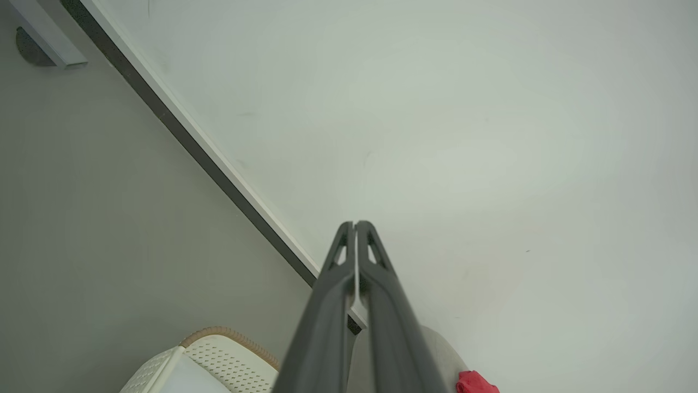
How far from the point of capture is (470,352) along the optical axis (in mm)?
896

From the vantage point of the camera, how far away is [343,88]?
51.4 centimetres

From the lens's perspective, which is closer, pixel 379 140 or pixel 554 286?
pixel 379 140

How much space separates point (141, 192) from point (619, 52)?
0.894 metres

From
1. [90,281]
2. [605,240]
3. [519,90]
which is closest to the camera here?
[90,281]

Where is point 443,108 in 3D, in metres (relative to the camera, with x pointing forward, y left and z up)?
(0.507, -0.182, 0.191)

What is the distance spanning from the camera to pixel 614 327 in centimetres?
73.4

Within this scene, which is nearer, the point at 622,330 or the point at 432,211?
the point at 432,211

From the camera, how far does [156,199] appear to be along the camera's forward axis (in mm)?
529

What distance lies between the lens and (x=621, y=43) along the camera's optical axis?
1.337 ft

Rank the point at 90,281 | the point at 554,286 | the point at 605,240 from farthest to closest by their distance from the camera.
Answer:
the point at 554,286 → the point at 605,240 → the point at 90,281

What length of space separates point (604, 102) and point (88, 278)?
913mm

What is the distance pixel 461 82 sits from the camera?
0.479m

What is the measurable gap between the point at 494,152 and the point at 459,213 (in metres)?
0.157

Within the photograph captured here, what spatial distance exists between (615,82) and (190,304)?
2.878 feet

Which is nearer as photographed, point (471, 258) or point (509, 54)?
point (509, 54)

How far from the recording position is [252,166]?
0.638 meters

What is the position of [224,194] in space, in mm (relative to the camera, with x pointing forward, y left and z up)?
(687, 321, 37)

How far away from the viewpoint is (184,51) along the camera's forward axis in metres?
0.519

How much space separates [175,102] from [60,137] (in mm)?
215

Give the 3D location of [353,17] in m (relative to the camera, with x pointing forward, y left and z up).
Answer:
(0.451, -0.009, 0.328)

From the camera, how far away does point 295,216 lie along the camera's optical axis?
2.303 ft

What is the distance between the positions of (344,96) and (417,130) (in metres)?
0.162
